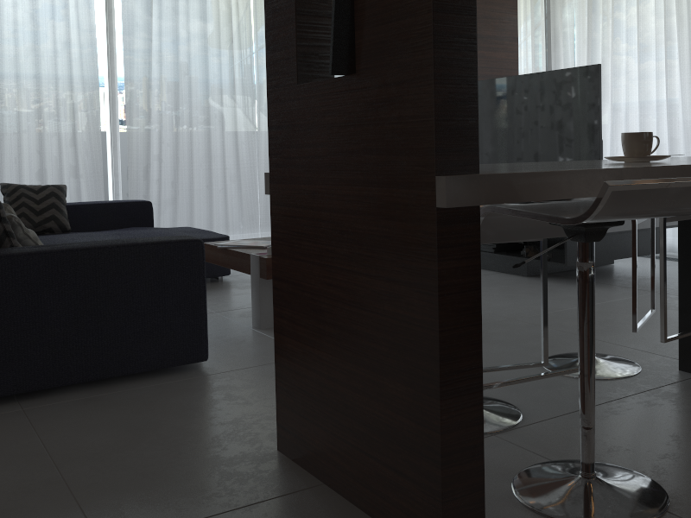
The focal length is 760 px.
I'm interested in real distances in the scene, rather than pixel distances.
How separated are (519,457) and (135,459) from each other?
102 cm

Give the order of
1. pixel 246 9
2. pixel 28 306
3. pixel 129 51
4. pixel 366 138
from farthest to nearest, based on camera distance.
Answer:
pixel 246 9
pixel 129 51
pixel 28 306
pixel 366 138

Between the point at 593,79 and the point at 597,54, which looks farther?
the point at 597,54

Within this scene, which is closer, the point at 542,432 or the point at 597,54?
the point at 542,432

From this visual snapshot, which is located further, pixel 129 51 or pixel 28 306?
pixel 129 51

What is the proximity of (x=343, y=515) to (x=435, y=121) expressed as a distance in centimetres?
91

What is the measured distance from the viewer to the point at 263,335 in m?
3.47

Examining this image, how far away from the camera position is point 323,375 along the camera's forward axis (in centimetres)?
188

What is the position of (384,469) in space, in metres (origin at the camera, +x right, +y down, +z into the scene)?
(0.08, 0.45, 1.68)

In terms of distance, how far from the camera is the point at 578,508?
5.67 ft

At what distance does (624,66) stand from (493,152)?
152 cm

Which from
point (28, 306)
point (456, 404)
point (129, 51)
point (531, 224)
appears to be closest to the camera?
point (456, 404)

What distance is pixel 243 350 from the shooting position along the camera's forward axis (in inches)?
126

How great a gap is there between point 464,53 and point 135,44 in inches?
198

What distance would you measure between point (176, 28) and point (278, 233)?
14.8 ft

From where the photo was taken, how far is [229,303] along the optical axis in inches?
167

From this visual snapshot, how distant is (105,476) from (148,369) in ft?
2.77

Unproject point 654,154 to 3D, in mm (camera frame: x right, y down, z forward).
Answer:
(2330, -789, 5669)

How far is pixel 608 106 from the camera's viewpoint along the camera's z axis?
597cm

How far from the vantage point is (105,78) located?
596cm

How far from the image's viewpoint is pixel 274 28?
1942 millimetres

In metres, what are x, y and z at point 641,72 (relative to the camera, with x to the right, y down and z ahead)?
(2.23, -1.40, 5.60)

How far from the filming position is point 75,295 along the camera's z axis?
2.67 m
